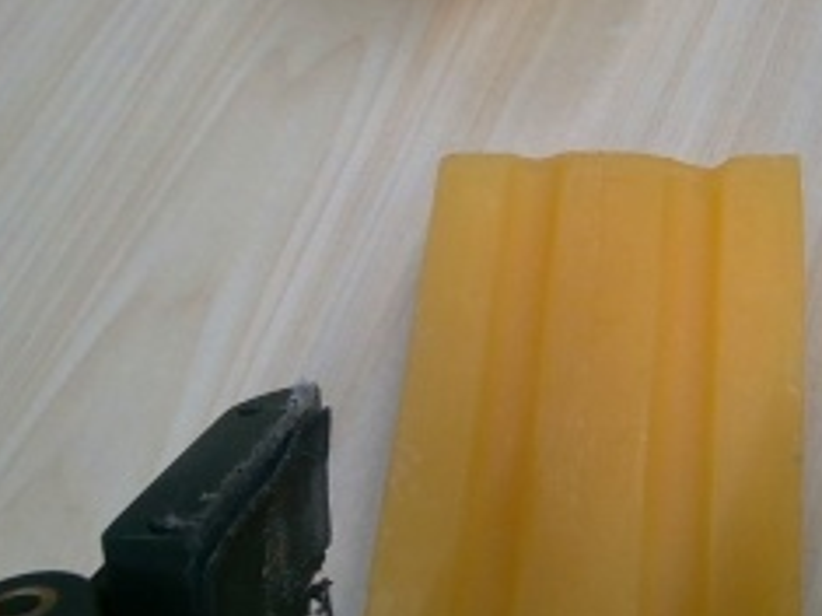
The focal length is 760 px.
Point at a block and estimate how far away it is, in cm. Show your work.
Position in the image: (596, 456)
Opposite edges: (393, 456), (802, 464)
Size in pixels = sqrt((802 - 393)^2 + (464 - 456)^2) = 409 px
True size ≈ 6.9 cm
Distance from the camera = focal length * true size / size in pixels = 760 * 6.9 / 409 = 12.8 cm
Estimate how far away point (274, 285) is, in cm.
18.6
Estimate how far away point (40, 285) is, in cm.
19.7
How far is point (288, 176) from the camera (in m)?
0.20
